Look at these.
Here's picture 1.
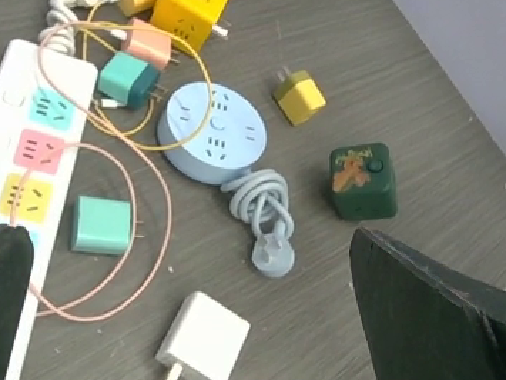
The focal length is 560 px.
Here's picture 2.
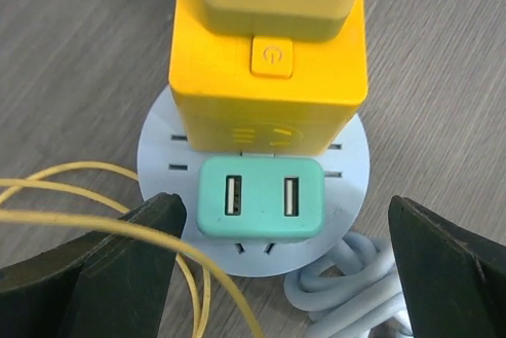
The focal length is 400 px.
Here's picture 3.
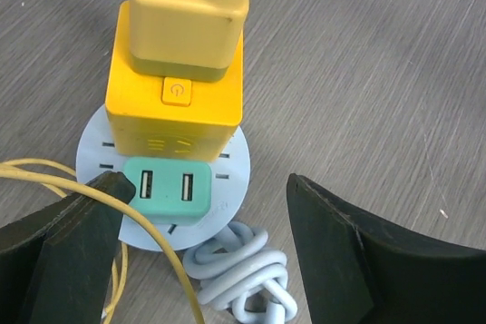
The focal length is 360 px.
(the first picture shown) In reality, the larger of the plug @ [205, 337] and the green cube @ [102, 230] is the plug.
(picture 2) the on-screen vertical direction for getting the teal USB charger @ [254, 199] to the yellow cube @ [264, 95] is up
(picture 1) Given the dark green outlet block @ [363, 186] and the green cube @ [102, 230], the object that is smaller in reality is the green cube.
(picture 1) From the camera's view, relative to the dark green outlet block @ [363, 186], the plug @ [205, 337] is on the left.
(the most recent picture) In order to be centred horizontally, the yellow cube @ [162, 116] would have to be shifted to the right.
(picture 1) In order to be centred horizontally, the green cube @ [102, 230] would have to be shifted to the right.
